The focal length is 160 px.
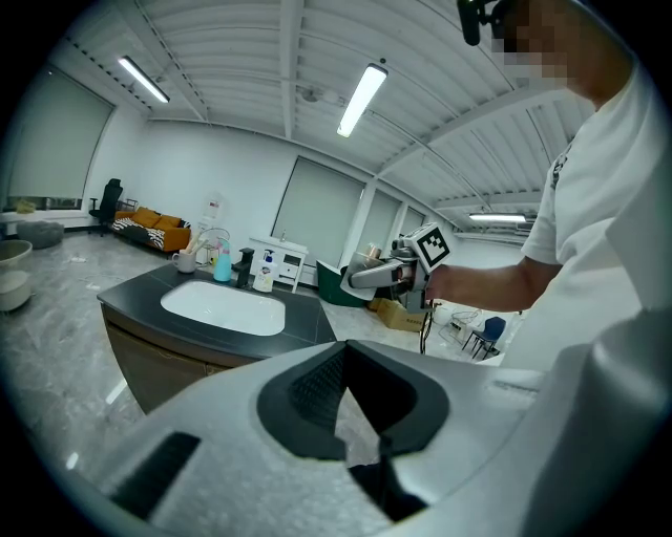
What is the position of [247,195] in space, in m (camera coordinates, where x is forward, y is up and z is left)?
(2.700, 1.397, 1.802)

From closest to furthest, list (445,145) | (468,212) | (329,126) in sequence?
(445,145) → (329,126) → (468,212)

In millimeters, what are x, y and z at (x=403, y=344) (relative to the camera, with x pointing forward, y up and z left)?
(2183, -1191, -981)

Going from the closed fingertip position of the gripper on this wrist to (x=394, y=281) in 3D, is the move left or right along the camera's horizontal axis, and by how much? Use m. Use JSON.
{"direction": "right", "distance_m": 0.081}

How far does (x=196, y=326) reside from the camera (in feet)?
1.098

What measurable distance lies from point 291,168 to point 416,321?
3.837m

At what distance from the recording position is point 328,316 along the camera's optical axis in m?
2.386

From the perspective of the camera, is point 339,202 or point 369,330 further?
point 339,202

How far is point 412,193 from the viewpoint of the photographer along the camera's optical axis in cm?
331.7

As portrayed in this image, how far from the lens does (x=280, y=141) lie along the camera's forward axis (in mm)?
2628

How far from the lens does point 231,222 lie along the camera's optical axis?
271.4 centimetres

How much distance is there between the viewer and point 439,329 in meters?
3.231

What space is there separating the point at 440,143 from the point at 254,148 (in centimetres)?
325.2

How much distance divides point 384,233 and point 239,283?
3600mm

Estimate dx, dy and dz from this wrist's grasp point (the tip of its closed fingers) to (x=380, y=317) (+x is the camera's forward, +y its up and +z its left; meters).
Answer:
(2.854, -0.937, -0.797)

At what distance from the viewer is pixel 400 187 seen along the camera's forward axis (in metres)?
3.214

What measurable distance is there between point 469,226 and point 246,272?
18.041ft

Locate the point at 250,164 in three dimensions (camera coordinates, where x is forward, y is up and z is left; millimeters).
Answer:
(2578, 2039, 1760)

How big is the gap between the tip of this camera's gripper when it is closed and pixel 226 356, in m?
0.391

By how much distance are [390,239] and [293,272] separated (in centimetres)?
244.0

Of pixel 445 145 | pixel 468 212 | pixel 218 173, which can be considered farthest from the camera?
pixel 468 212

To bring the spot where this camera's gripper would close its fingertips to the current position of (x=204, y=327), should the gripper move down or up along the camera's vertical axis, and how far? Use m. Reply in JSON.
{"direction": "down", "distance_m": 0.117}

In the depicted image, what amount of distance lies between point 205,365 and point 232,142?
391.3 centimetres

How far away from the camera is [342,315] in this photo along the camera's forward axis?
2605 mm

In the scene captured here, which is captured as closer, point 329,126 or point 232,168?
point 329,126

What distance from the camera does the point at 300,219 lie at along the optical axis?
123.97 inches
